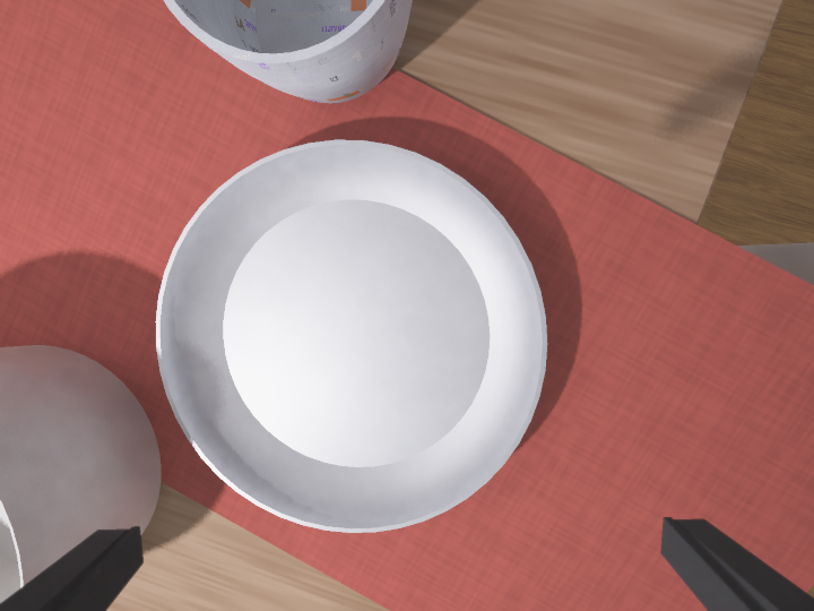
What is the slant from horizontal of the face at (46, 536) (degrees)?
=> 90
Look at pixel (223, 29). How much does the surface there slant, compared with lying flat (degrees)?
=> 82
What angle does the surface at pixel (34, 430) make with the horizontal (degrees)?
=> 89
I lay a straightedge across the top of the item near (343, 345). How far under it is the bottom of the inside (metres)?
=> 0.023
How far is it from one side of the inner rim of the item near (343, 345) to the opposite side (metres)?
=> 0.200
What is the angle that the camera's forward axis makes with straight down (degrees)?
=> 8
